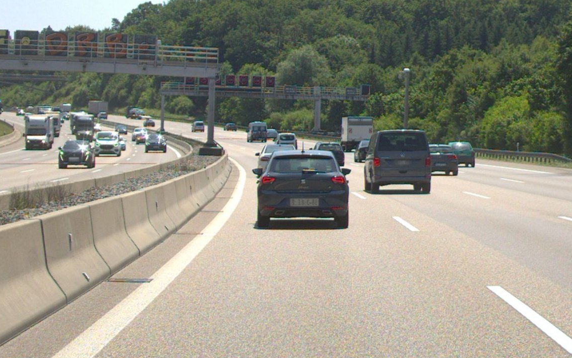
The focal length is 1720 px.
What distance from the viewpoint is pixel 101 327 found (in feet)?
46.5

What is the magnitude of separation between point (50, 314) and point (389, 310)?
307cm

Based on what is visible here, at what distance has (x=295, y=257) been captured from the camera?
2267cm

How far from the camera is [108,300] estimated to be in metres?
16.5

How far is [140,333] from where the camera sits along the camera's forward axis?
45.3 feet

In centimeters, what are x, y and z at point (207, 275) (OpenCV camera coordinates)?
(-90, 109, 1972)

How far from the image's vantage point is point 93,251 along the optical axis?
18.6 metres

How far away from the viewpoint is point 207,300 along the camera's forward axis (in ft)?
54.5

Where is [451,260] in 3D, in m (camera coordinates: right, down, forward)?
(2.12, 1.04, 21.92)

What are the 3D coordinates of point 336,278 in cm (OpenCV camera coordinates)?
(56, 110, 1909)

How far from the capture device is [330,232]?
28.6 metres

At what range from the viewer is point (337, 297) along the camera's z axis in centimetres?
1683

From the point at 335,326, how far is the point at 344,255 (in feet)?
28.2

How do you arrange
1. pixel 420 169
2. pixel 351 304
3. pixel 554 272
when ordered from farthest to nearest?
pixel 420 169
pixel 554 272
pixel 351 304

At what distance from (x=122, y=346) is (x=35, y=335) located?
3.06ft

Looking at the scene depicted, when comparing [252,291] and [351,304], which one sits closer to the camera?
[351,304]

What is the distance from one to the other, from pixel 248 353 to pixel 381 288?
18.4 feet

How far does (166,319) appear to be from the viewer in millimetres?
14793

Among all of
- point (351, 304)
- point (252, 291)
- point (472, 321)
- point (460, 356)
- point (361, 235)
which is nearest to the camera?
point (460, 356)

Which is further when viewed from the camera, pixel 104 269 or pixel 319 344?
pixel 104 269

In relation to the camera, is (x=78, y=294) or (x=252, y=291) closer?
(x=78, y=294)

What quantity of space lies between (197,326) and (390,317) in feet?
5.78

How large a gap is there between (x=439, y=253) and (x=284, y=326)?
31.3 feet
